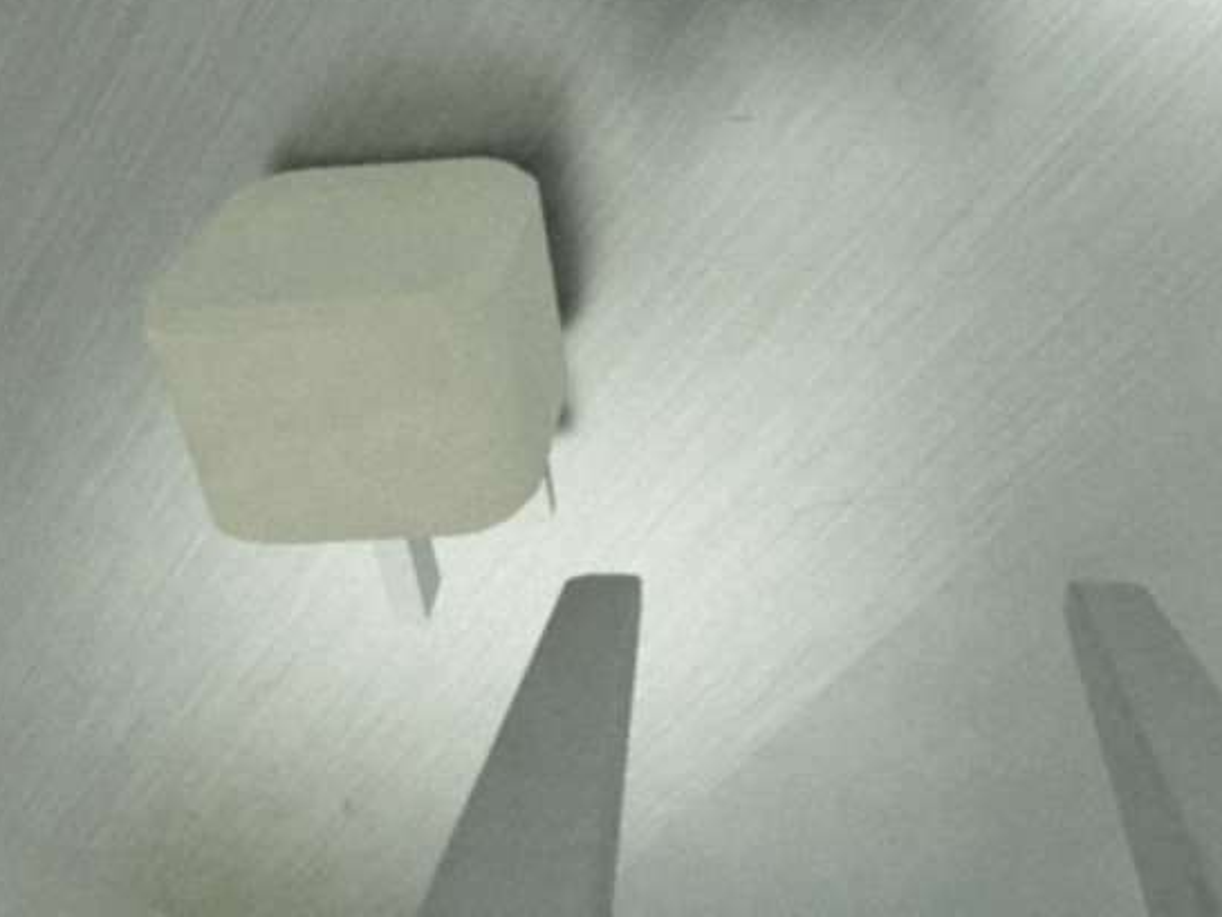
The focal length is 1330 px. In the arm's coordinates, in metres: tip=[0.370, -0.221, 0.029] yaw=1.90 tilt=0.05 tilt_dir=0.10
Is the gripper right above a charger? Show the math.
Charger: pixel (368, 362)
Spot straight below the gripper: (826, 280)
Error right in the picture ≈ -0.046 m
Error up in the picture ≈ 0.010 m (as if seen from straight overhead; perspective puts the point's pixel below the landing spot)
Picture right, in the arm's axes = (cos(yaw), sin(yaw)) = (cos(1.90), sin(1.90)) = (-0.323, 0.946)
Picture up, in the arm's axes = (-sin(yaw), cos(yaw)) = (-0.946, -0.323)
Move = error right · picture right + error up · picture up = -0.046 · (-0.323, 0.946) + 0.010 · (-0.946, -0.323) = (0.005, -0.047) m
Goal = tip + move = (0.370, -0.221) + (0.005, -0.047) = (0.375, -0.268) m
Distance to move = √(0.005² + (-0.047)²) = 0.047 m
Lined up (within 0.02 m)? 0.047 ≥ 0.02, so no
